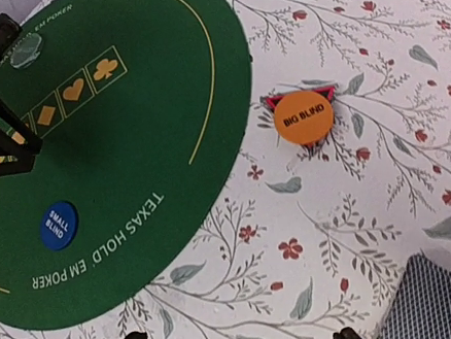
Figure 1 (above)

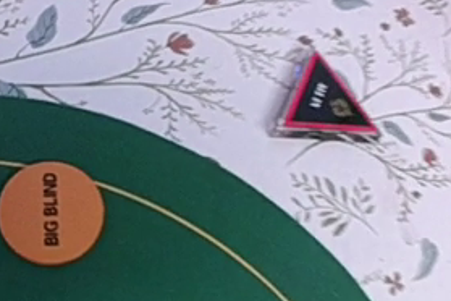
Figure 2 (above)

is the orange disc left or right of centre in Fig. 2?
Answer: left
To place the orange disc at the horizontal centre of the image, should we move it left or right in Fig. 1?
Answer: left
